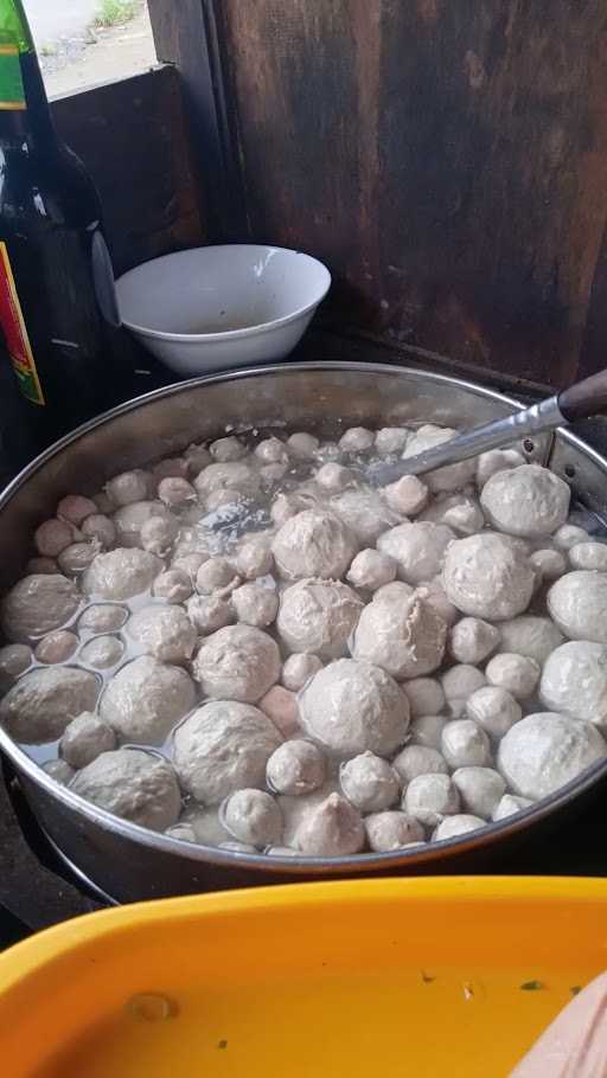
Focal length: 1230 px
**Question:** Which one is deeper in the image, the pale beef meatball @ (355, 708) or the bowl rim?
**Answer:** bowl rim

**Question:** Who's farther from the camera here, the point at (460, 322) or the point at (50, 694)?
**Answer:** point at (460, 322)

**Question:** Determine the distance from the bowl rim @ (225, 333) to the pale beef meatball @ (355, 708). Use cm. Just the number.
**Answer:** 32.8

**Question:** Could you estimate how far the white ceramic bowl is from the camera? Use cm. Just the number.
**Answer:** 101.5

**Question:** quick q: the point at (204, 295) farther from cam than the point at (486, 775)?
**Answer:** yes

**Question:** How far is it from the point at (50, 694) over to the white ceramic bowl @ (223, 306)? Use cm. Just the number.
**Answer:** 41.5

